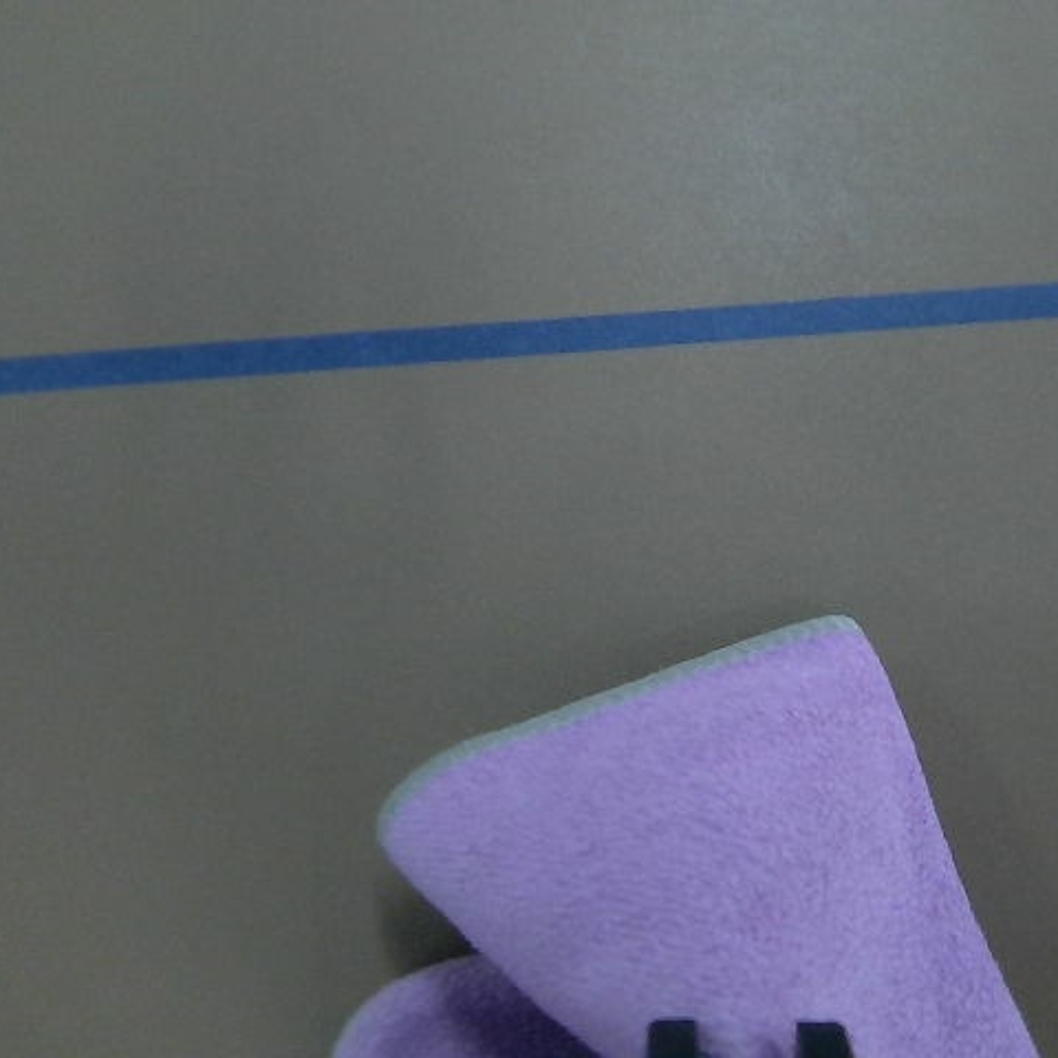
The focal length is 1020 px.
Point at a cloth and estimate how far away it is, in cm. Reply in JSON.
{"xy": [704, 862], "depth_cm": 19.2}
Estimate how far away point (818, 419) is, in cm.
27.2
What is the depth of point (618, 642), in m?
0.26
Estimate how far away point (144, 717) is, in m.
0.25
